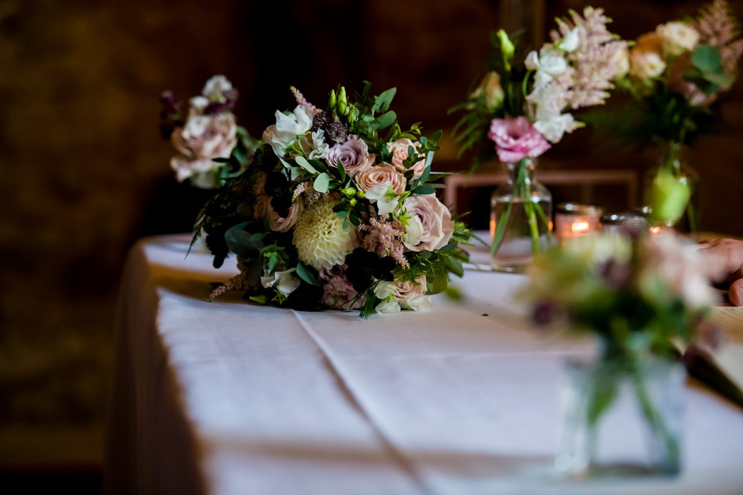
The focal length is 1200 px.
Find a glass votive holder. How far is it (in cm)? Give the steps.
Location: (625, 223)
Edge pixels: (601, 223), (649, 224)
Size in pixels = sqrt((649 - 601)^2 + (224 - 223)^2) = 48 px
Real size: about 5.4 cm
Depth = focal length * real size / size in pixels = 1200 * 5.4 / 48 = 135.0 cm
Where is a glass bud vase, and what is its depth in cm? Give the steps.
Location: (621, 417)
Edge pixels: (555, 458), (684, 380)
Size in pixels = sqrt((684 - 555)^2 + (458 - 380)^2) = 151 px
Real size: about 11.1 cm
Depth = focal length * real size / size in pixels = 1200 * 11.1 / 151 = 88.2 cm
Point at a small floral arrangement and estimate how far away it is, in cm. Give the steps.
Location: (338, 211)
Edge pixels: (205, 214), (470, 231)
Size in pixels = sqrt((470 - 205)^2 + (231 - 214)^2) = 266 px
Real size: about 28.9 cm
Depth = focal length * real size / size in pixels = 1200 * 28.9 / 266 = 130.4 cm
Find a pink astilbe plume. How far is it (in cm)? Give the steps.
Location: (588, 59)
Edge pixels: (586, 106), (591, 7)
Size in pixels = sqrt((591 - 586)^2 + (106 - 7)^2) = 99 px
Real size: about 12.6 cm
Depth = focal length * real size / size in pixels = 1200 * 12.6 / 99 = 152.7 cm
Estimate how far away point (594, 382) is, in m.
0.860
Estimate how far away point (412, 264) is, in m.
1.313
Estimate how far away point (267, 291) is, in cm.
137.2
